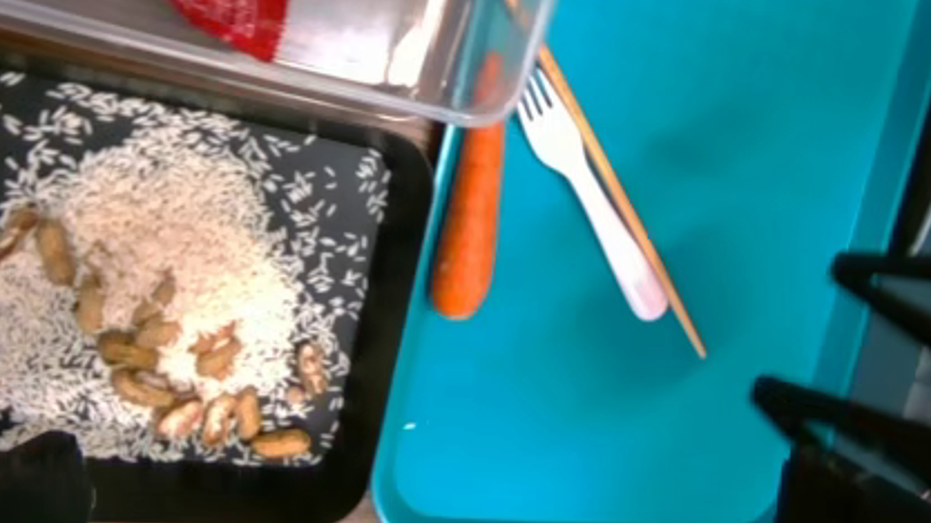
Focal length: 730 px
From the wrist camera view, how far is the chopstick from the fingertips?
Approximately 30.2 centimeters

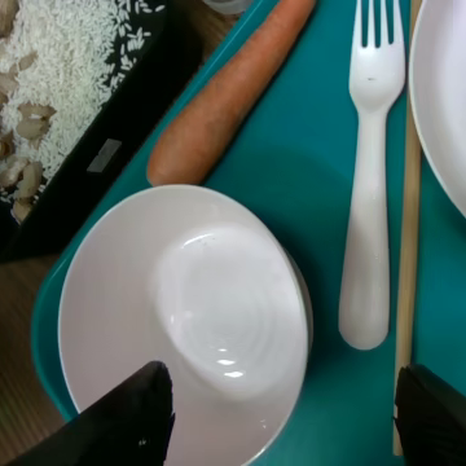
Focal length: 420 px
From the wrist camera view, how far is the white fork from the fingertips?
Approximately 15.3 centimeters

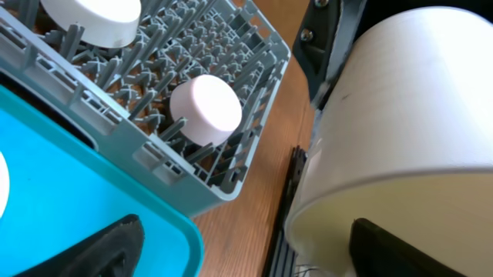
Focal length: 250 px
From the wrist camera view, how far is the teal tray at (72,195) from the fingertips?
Approximately 28.0 centimeters

